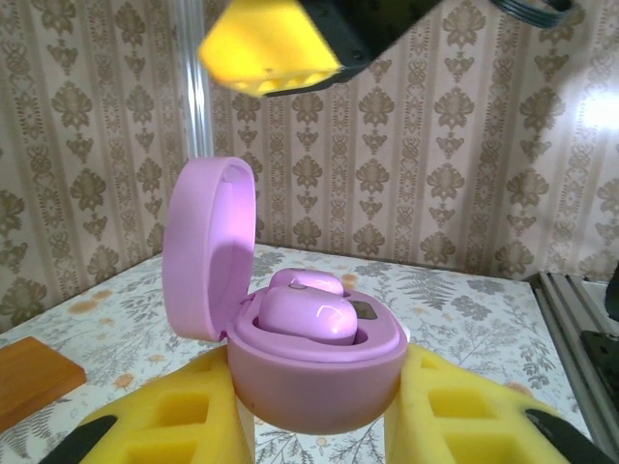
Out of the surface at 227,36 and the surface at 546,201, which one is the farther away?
surface at 546,201
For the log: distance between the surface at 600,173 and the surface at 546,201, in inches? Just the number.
3.5
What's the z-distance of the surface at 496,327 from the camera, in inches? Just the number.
20.9
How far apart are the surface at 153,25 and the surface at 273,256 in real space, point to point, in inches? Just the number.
19.8
